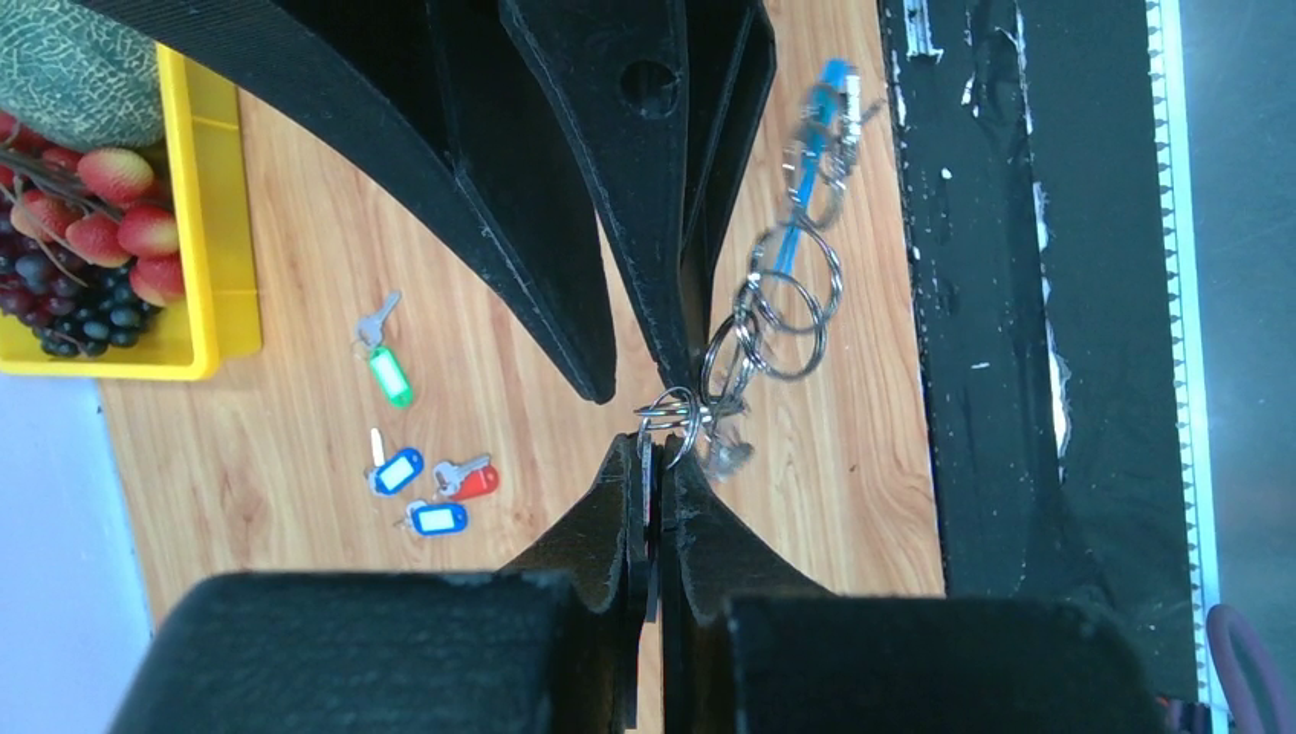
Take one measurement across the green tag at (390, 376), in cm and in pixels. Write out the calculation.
Real span: about 4.9 cm
Opposite edges: (374, 349), (407, 406)
Span in the image = sqrt((407 - 374)^2 + (406 - 349)^2) = 66 px
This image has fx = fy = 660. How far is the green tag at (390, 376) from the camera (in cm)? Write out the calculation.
Distance from the camera = focal length * real span / span in the image = 660 * 4.9 / 66 = 49.0 cm
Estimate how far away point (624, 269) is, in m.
0.118
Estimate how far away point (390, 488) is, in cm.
50.4
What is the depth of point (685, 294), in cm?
12.7
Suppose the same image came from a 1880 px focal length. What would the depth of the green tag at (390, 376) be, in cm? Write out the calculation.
Distance from the camera = focal length * real span / span in the image = 1880 * 4.9 / 66 = 139.6 cm
